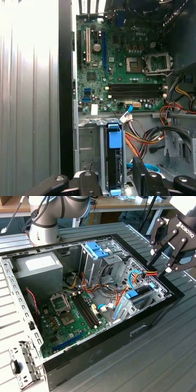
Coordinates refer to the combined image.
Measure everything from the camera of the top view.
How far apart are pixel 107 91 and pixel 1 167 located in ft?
1.030

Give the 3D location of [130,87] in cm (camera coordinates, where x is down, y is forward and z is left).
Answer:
(-2.6, 40.5, -8.1)

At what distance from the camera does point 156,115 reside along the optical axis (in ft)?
1.354

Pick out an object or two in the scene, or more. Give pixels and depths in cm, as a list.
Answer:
- disk (115, 159): 26.1 cm

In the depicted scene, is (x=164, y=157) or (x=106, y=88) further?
(x=164, y=157)

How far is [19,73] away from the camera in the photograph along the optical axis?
41.4cm

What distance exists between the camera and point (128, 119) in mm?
400

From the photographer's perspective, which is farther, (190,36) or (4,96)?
(4,96)

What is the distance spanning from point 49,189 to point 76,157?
6.17 inches

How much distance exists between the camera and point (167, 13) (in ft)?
1.200

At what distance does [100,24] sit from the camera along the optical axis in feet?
1.372

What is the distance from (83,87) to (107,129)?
16.7 cm

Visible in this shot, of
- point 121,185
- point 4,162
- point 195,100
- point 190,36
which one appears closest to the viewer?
point 121,185

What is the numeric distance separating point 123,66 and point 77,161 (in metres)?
0.263

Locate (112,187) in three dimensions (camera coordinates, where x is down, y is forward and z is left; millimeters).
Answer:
(145, 256, -24)

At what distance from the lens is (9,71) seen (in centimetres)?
41.3

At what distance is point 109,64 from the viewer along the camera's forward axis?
412 mm

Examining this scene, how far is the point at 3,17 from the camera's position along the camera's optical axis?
42.3 cm
